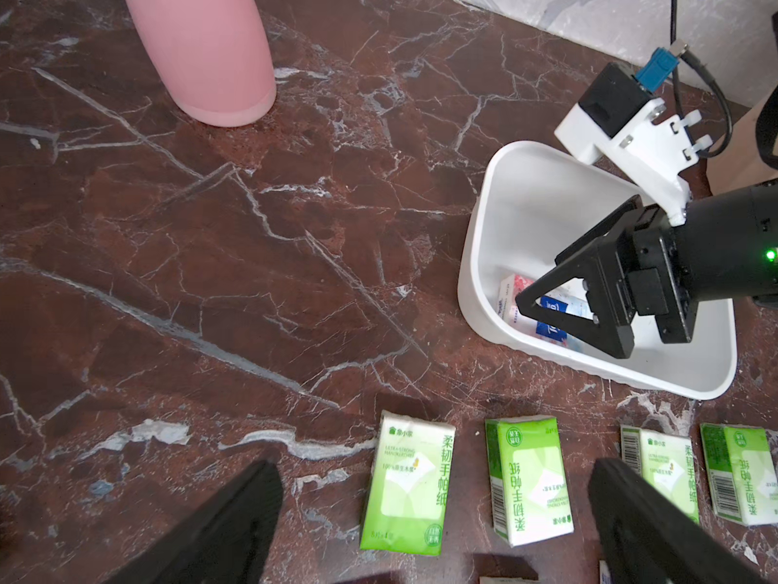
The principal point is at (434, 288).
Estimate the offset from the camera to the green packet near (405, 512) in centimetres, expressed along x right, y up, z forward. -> (-1.8, -13.1, 20.6)
